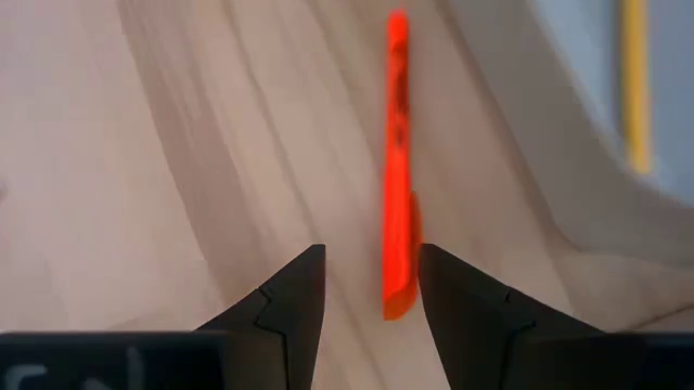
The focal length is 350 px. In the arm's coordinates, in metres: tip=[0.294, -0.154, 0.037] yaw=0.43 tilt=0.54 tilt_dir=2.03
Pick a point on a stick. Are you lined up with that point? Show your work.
Stick: pixel (400, 163)
Going straight down, the gripper lands at: (370, 258)
Error right in the image ~ 0.012 m
Error up in the image ~ 0.042 m
Image right, in the arm's axes = (cos(yaw), sin(yaw)) = (cos(0.43), sin(0.43)) = (0.909, 0.417)
Image up, in the arm's axes = (-sin(yaw), cos(yaw)) = (-0.417, 0.909)
Move = error right * image right + error up * image up = 0.012 * (0.909, 0.417) + 0.042 * (-0.417, 0.909) = (-0.007, 0.043) m
New position = tip + move = (0.294, -0.154) + (-0.007, 0.043) = (0.287, -0.111) m
Distance to move = sqrt((-0.007)**2 + 0.043**2) = 0.044 m
Lined up (within 0.02 m)? 0.044 >= 0.02, so no
